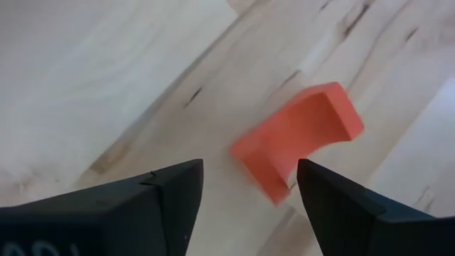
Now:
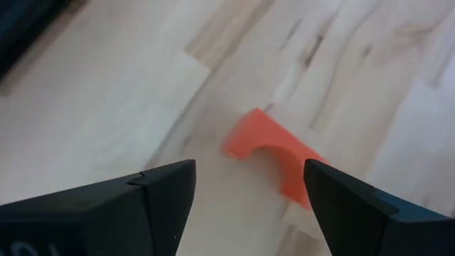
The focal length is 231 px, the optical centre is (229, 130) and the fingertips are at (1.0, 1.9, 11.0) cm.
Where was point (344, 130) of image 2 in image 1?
[367, 117]
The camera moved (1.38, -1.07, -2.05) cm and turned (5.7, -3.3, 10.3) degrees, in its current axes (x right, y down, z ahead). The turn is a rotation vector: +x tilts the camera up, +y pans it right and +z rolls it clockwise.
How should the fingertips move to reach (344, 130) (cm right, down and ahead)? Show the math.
In image 1: (367, 117)
Lens distortion: small
Without the rotation = (367, 117) rotated by (-5.7, 3.3, -10.3) degrees = (382, 113)
Disparity in x = 382 - 344 = 38 px
Pixels from centre = 382 - 229 = 153 px
Depth = (focal length · move right - pixels from centre · move ahead) / disparity = (231 · 1.38 - 153 · (-2.05)) / 38 = (318.78 - (-313.65)) / 38 = 632.43 / 38 = 16.6 cm
Right of the camera = (x - centre x) · depth / focal length = (344 - 229) · 16.6 / 231 = 8.3 cm
Down from the camera = (y - centre y) · depth / focal length = (130 - 130) · 16.6 / 231 = 0.0 cm
Offset = (right, down, depth) - fingertips = (8.3, 0.0, 16.6) - (1.0, 1.9, 11.0) = (7.3, -1.9, 5.6) cm
Would closing now pinch that exact spot? no
